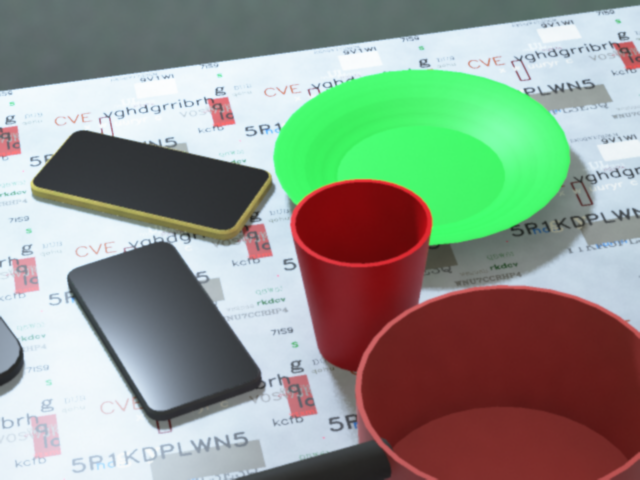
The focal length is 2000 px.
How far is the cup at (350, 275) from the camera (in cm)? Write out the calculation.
True size ≈ 7.6 cm
Edge pixels: (304, 286), (426, 258)
Apparent size = √((426 - 304)² + (286 - 258)²) = 125 px
Depth = focal length · true size / apparent size = 2000 · 7.6 / 125 = 121.6 cm
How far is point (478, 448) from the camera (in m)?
1.178
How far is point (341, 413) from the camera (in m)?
1.211
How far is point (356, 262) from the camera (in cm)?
126.4
